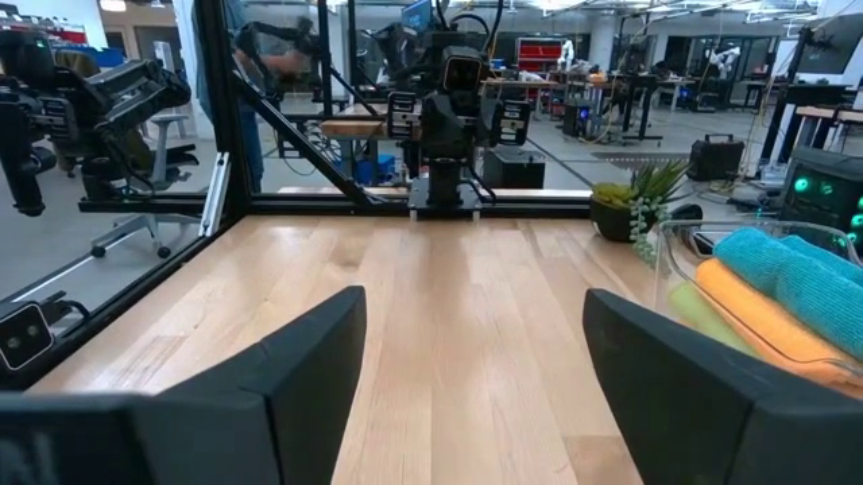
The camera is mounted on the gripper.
Quick one: fingertip distance to the orange towel at 789,345?
Roughly 29.3 centimeters.
How far ahead along the tool axis is the teal towel at 819,295 from the TCP?
Roughly 16.0 centimeters.
Is the teal towel at 819,295 on the left or right of the gripper as seen in the photo?
Right.
